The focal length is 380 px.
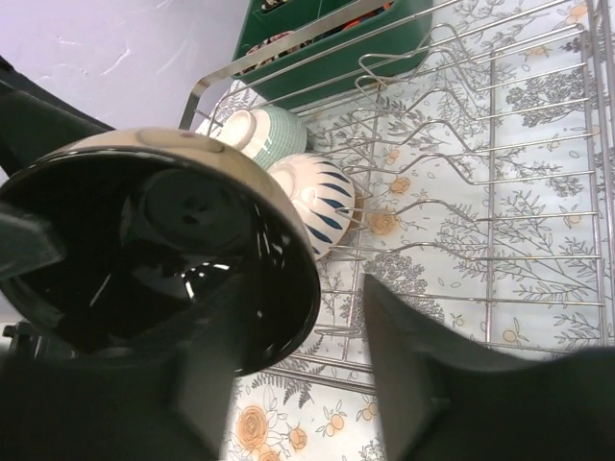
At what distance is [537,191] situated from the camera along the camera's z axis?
28.9cm

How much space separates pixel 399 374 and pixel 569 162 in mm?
280

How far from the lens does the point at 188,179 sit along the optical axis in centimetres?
15.3

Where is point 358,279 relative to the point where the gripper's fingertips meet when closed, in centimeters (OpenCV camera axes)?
(4.9, 2.3, 20.7)

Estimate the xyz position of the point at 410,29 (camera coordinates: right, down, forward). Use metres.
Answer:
(0.101, -0.201, 0.367)

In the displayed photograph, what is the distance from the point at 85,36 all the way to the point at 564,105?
606 millimetres

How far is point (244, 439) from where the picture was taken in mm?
369

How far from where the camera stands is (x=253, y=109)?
1.391ft

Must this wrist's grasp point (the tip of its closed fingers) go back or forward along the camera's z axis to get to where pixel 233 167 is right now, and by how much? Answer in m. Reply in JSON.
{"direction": "back", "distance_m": 0.041}

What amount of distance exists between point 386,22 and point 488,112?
0.125 meters

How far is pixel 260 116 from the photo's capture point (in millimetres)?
414

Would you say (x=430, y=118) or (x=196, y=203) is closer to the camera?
(x=196, y=203)

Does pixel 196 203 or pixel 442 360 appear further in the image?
pixel 196 203

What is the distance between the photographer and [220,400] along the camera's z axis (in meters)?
0.099

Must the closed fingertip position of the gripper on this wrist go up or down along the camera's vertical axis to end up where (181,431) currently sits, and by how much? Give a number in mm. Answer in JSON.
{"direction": "down", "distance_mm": 18}

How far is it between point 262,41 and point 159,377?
0.505m

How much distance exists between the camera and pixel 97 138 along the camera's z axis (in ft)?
0.346

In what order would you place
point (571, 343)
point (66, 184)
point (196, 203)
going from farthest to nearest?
point (571, 343) > point (196, 203) > point (66, 184)

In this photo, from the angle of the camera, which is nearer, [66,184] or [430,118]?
[66,184]

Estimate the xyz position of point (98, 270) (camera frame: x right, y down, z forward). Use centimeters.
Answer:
(-8.7, 1.5, 15.5)

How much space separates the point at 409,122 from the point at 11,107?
32.9 centimetres

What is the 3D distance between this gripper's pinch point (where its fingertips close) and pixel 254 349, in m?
0.034

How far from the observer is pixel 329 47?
14.95 inches

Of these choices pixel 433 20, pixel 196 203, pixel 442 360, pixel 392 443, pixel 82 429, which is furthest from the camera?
pixel 433 20

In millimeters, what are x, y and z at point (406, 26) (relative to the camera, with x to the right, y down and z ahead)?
(95, -201, 361)

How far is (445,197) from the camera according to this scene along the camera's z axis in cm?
33.3

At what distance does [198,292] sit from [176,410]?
10.2 centimetres
